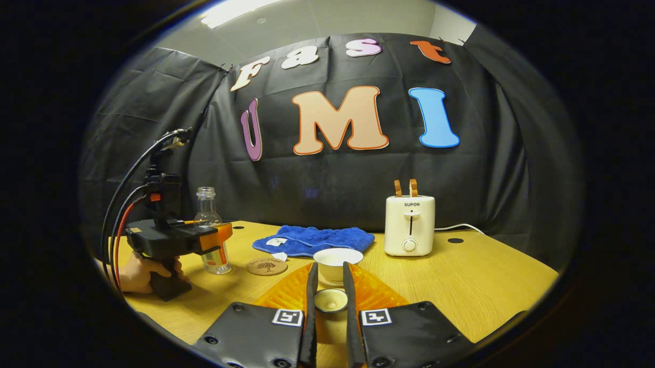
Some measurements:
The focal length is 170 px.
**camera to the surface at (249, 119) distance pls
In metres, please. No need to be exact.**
0.74

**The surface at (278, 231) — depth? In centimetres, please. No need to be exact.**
61

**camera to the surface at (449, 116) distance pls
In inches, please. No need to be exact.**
20

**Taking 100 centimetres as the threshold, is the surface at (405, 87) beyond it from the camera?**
No

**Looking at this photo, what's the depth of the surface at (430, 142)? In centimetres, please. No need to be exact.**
54

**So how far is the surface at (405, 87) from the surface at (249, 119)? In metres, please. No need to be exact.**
0.75

